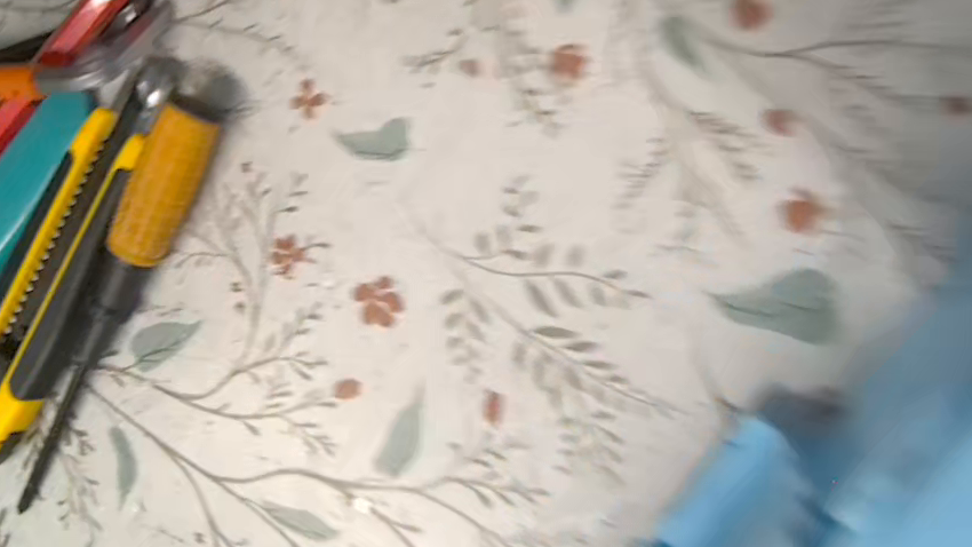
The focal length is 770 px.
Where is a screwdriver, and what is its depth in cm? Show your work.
Location: (184, 136)
Opposite edges: (27, 510), (214, 69)
Span in the image = √((214 − 27)² + (510 − 69)²) = 479 px
Actual span ≈ 17.2 cm
Distance = focal length × actual span / span in the image = 770 × 17.2 / 479 = 27.6 cm
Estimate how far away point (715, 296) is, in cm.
22.2
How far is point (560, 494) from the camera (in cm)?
23.3
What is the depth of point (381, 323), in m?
0.253
